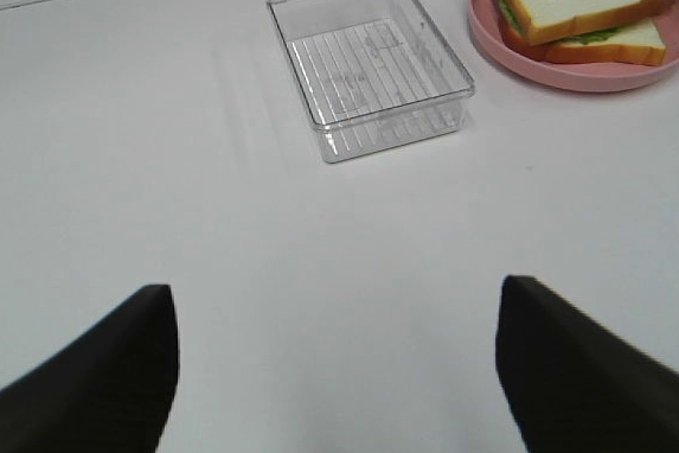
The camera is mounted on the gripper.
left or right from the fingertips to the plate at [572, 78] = right
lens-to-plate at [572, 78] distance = 19.5 inches
